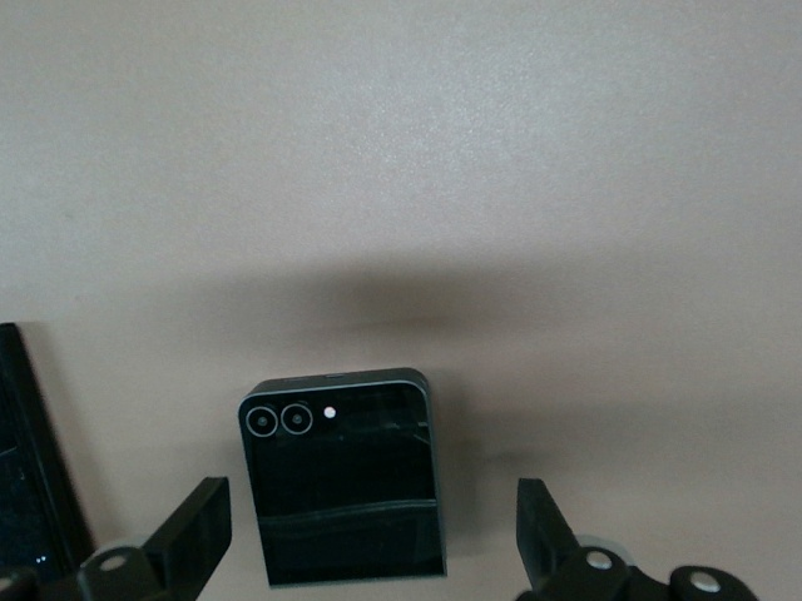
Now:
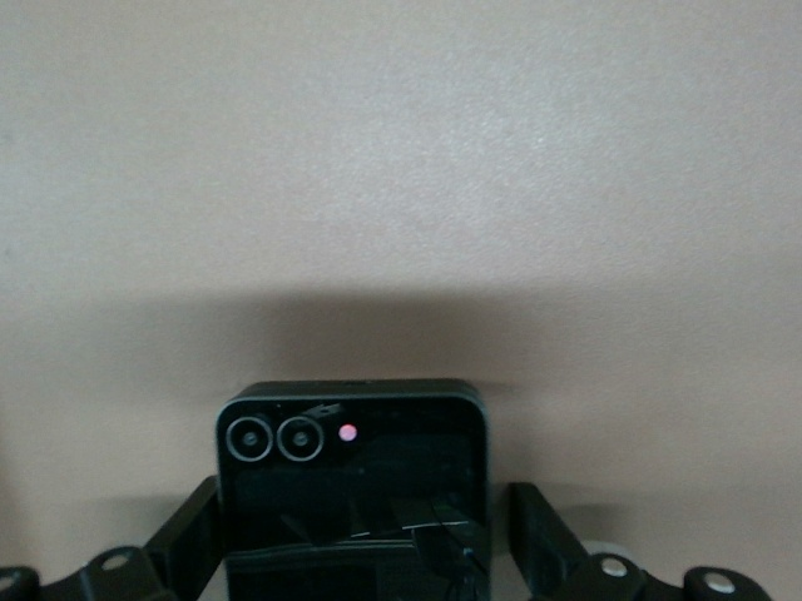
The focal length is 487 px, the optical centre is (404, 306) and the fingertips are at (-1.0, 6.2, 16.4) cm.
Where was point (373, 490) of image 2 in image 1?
[351, 453]
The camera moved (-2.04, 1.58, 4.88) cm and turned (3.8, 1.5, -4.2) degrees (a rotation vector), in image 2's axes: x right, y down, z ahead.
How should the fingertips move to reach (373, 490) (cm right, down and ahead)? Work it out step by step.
Same point in image 1: (351, 453)
Lens distortion: small
Without the rotation = (351, 453) rotated by (-3.8, -1.5, 4.2) degrees = (325, 485)
Parallax in x = 325 − 373 = -48 px
Pixels from centre = 325 − 404 = -79 px
Depth = (focal length × move right − pixels from centre × move ahead) / parallax = (487 × (-2.04) − (-79) × 4.88) / (-48) = (-993.48 − (-385.52)) / (-48) = -607.96 / (-48) = 12.7 cm
Right of the camera = (x − centre x) × depth / focal length = (373 − 404) × 12.7 / 487 = -0.8 cm
Down from the camera = (y − centre y) × depth / focal length = (490 − 306) × 12.7 / 487 = 4.8 cm
Offset = (right, down, depth) − fingertips = (-0.8, 4.8, 12.7) − (-1.0, 6.2, 16.4) = (0.2, -1.4, -3.7) cm
Is that point where the fingertips would close? maybe
